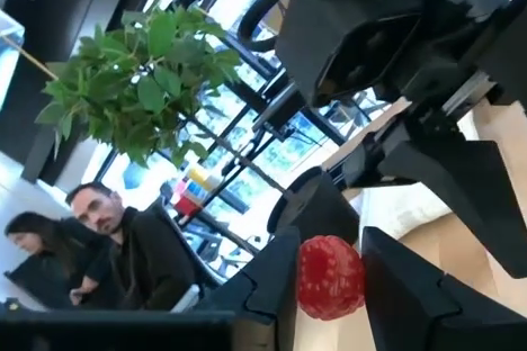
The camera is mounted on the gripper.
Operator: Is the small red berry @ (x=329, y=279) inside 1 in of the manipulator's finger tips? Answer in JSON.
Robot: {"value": true}
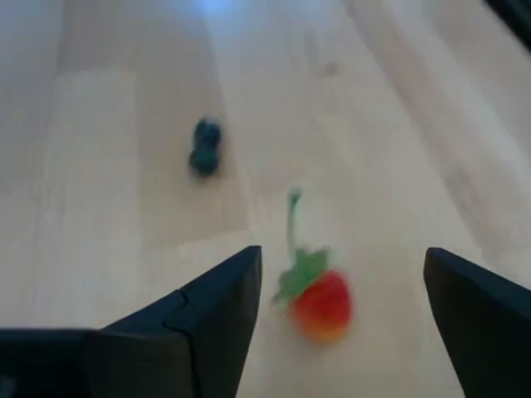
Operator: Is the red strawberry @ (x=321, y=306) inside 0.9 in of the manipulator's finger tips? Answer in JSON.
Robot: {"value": false}
